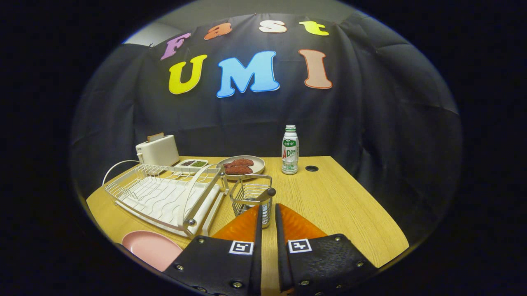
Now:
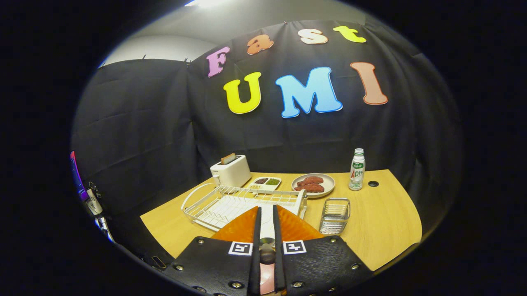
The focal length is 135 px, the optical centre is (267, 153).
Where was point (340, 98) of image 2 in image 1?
[279, 79]
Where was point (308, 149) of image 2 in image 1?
[239, 131]
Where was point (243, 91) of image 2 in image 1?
[186, 72]
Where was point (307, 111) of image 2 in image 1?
[242, 90]
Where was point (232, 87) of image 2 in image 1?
[177, 68]
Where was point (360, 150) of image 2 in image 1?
[292, 126]
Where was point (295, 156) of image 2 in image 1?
[224, 138]
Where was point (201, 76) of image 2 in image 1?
[154, 59]
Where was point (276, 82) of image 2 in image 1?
[219, 64]
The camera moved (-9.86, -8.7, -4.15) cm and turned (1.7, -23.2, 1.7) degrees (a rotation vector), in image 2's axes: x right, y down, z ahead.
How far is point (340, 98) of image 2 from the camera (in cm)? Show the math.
In image 1: (279, 79)
Lens distortion: too large to triangulate
Depth by eye ≈ 56.8 cm
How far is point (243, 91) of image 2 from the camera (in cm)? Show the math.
In image 1: (186, 72)
Lens distortion: too large to triangulate
Depth by eye ≈ 79.4 cm
